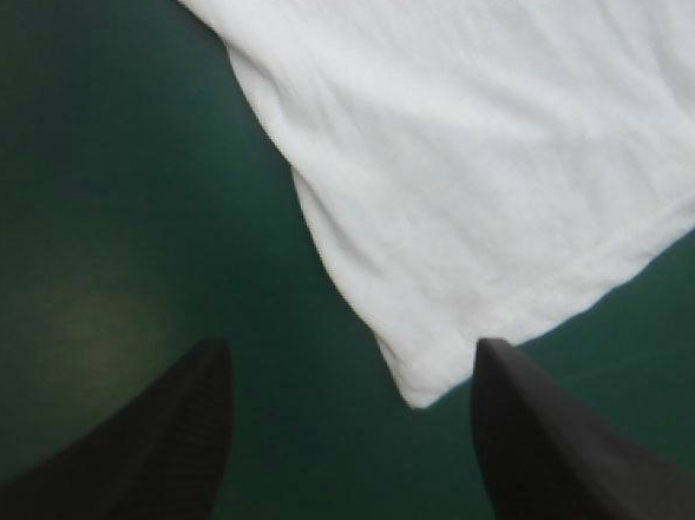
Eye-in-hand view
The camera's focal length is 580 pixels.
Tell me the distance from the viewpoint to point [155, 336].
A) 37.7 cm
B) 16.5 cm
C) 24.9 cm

C) 24.9 cm

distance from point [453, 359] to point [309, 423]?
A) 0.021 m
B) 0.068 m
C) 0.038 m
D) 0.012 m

B) 0.068 m

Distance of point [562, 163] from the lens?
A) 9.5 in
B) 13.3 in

A) 9.5 in

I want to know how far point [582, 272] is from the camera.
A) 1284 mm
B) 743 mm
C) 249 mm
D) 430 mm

C) 249 mm

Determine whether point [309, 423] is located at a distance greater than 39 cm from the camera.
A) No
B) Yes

A) No

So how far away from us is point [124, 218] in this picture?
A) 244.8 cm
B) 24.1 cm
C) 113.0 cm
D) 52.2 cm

B) 24.1 cm

